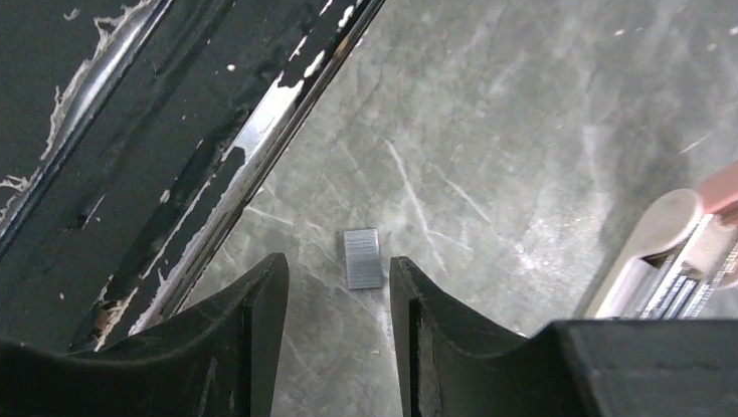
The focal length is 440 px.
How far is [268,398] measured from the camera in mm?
119

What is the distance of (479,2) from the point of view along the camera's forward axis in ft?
0.550

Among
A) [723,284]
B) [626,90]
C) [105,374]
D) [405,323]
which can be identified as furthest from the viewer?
[626,90]

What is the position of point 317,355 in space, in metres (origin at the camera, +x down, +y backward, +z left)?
(0.055, -0.162, 0.020)

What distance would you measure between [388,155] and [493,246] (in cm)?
5.2

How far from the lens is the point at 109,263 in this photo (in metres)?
0.158

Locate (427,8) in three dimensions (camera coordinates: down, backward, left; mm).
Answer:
(-76, -167, -22)

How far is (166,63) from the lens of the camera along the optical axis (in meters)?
0.160

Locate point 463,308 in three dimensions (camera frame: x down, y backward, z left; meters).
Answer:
(0.022, -0.095, -0.020)

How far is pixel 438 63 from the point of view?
166 mm

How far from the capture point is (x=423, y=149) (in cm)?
16.5

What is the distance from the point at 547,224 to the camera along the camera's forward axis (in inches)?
6.55

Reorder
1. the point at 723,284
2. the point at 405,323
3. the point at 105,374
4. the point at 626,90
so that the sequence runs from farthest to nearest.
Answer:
the point at 626,90, the point at 723,284, the point at 405,323, the point at 105,374

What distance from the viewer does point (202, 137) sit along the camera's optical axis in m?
0.161

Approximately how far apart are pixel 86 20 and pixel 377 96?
0.110m

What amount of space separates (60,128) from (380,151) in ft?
0.386

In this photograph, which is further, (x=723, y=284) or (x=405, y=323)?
(x=723, y=284)

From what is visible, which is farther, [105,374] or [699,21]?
[699,21]

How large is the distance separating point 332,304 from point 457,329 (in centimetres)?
8.7

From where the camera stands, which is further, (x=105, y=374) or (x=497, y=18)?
(x=497, y=18)

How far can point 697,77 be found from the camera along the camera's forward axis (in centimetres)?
17.0

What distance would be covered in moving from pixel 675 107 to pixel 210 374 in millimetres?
186
